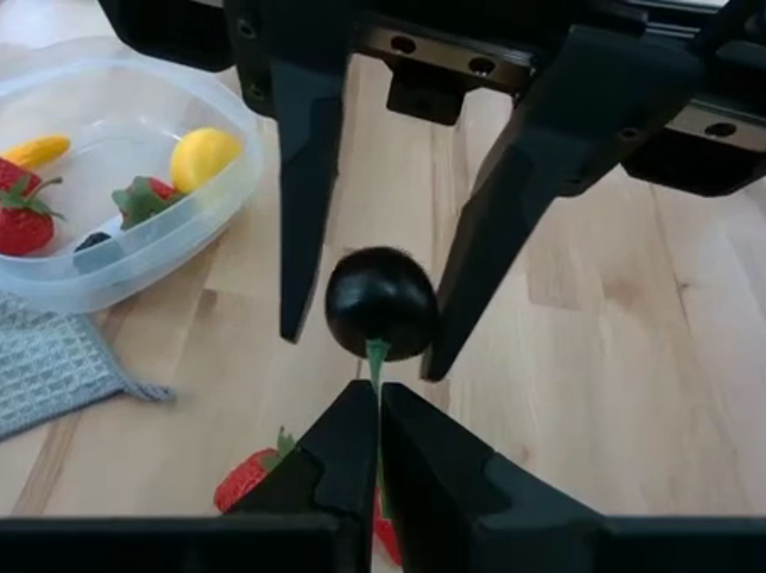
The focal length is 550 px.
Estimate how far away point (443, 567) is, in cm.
6.7
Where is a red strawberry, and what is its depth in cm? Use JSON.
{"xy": [144, 200], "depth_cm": 28.8}
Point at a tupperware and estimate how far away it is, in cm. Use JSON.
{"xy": [80, 90], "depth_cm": 36.7}
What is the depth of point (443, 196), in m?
0.365
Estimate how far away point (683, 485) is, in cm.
26.1
